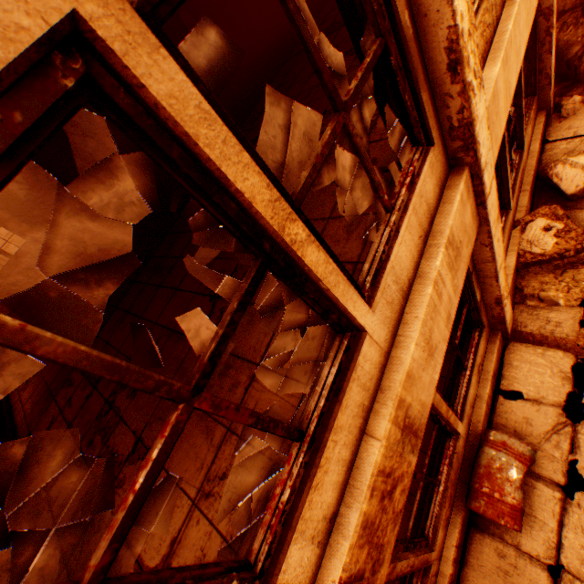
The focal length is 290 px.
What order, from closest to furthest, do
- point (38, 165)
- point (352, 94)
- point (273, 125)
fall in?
point (352, 94)
point (273, 125)
point (38, 165)

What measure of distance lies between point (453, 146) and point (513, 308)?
3.88 m

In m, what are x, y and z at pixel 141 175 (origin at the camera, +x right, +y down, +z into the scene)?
(-3.93, -3.04, 7.64)

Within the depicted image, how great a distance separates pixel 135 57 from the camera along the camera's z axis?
688 mm

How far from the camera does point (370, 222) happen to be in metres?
2.72

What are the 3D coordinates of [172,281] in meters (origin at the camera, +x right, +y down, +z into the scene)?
(-1.83, -0.16, 4.48)

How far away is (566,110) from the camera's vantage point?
5.77 metres

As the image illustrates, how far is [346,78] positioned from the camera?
481cm

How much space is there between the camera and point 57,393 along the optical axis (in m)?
4.72

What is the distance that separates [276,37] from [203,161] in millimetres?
12390

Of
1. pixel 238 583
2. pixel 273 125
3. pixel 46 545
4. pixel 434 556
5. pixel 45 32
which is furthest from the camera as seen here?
pixel 273 125

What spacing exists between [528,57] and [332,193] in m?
5.15

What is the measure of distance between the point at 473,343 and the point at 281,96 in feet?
19.9

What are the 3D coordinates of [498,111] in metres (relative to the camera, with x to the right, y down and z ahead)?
(2.07, -1.80, 2.92)

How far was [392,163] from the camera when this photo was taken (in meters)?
2.98

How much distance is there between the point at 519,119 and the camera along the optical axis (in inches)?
189

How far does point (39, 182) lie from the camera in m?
7.88

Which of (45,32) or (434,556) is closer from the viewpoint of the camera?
(45,32)

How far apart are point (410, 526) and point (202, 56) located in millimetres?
10920

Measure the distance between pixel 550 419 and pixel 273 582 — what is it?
432cm

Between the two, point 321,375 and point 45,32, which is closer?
point 45,32

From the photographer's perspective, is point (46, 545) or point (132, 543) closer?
point (132, 543)

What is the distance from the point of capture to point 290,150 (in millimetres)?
4562
